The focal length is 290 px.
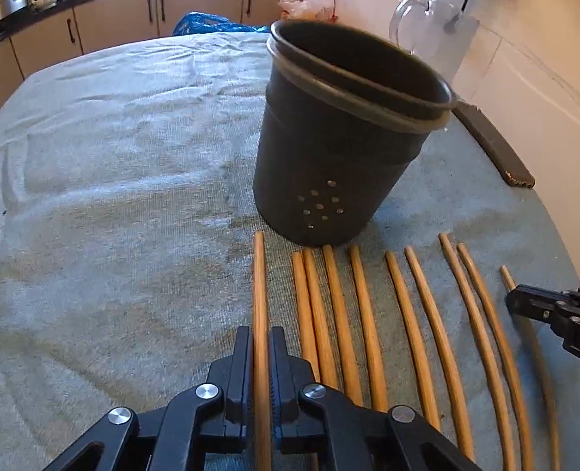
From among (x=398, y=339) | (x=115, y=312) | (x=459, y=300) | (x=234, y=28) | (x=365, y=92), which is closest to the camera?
(x=365, y=92)

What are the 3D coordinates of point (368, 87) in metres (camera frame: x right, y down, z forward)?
(0.025, -0.047, 0.079)

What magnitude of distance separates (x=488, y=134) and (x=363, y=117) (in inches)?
13.90

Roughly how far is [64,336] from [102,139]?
0.157m

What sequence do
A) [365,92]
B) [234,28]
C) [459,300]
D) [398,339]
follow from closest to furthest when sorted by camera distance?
[365,92] → [398,339] → [459,300] → [234,28]

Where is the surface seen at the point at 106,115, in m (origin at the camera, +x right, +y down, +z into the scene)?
(-0.161, -0.114, 0.201)

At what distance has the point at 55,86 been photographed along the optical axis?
232 millimetres

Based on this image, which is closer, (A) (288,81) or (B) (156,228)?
(A) (288,81)

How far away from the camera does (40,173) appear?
0.155 m

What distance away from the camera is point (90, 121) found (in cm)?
19.4

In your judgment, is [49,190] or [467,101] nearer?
[49,190]

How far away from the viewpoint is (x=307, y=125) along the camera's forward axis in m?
0.102

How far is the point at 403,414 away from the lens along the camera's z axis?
64mm

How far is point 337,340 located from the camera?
13.3 centimetres

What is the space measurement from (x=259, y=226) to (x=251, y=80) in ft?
0.609

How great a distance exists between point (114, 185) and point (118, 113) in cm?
9.7

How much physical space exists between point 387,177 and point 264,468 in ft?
0.452

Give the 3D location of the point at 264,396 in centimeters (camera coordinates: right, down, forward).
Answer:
(-1.0, 6.6, 10.4)

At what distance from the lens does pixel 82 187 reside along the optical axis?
0.506 ft

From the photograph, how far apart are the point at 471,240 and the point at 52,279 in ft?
0.947

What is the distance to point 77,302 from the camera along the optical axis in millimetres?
114

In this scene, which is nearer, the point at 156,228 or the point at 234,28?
the point at 156,228

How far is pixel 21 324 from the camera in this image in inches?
3.83
